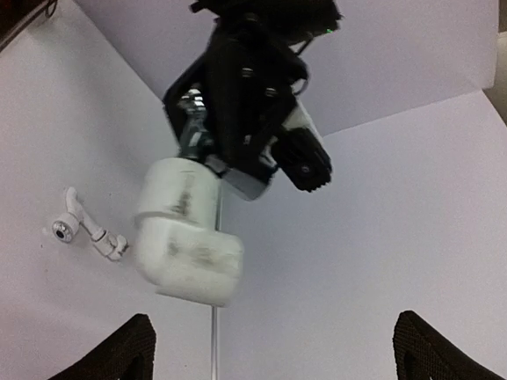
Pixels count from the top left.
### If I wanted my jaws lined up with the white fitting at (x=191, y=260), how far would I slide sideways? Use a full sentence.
Measured sideways from the fingers, the position of the white fitting at (x=191, y=260) is 3.2 cm left.

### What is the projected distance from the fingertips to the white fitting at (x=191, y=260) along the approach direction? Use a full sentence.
To be level with the white fitting at (x=191, y=260), the gripper must still advance 2.0 cm.

